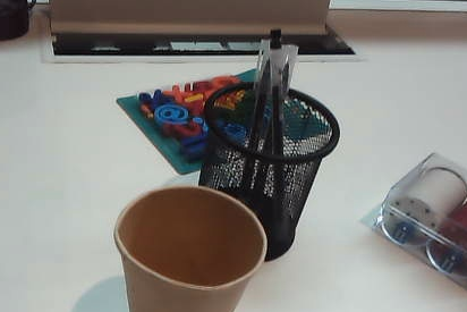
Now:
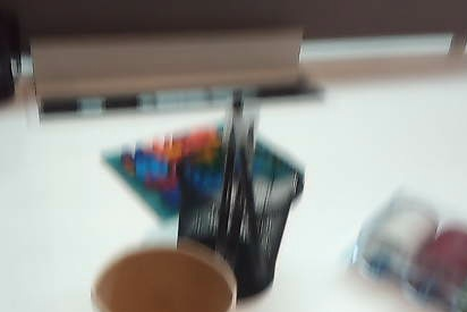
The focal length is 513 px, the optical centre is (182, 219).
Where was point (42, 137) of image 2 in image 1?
[57, 75]
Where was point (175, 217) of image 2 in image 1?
[196, 166]
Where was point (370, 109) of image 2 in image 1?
[401, 68]
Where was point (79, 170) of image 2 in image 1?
[96, 112]
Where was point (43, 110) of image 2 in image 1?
[59, 46]
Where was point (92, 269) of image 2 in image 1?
[107, 216]
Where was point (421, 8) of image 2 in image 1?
out of view
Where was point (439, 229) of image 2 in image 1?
out of view
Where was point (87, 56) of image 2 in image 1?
out of view
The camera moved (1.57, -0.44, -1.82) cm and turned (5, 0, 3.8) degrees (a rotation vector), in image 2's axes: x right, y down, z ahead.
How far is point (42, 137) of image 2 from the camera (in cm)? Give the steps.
Match in image 1: (57, 75)
Lens distortion: small
Without the rotation = (57, 75) rotated by (-5, 0, -3.8) degrees = (52, 131)
Shift in x = 52 − 42 = 10 px
Pixels from centre = 52 − 182 = -130 px
Depth = (focal length × move right − pixels from centre × move ahead) ÷ shift = (513 × 1.57 − (-130) × (-1.82)) ÷ 10 = (805.41 − 236.6) ÷ 10 = 568.81 ÷ 10 = 56.9 cm
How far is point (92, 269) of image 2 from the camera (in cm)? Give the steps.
Match in image 1: (107, 216)
Lens distortion: small
Without the rotation = (107, 216) rotated by (-5, 0, -3.8) degrees = (108, 266)
Shift in x = 108 − 92 = 16 px
Pixels from centre = 108 − 182 = -74 px
Depth = (focal length × move right − pixels from centre × move ahead) ÷ shift = (513 × 1.57 − (-74) × (-1.82)) ÷ 16 = (805.41 − 134.68) ÷ 16 = 670.73 ÷ 16 = 41.9 cm
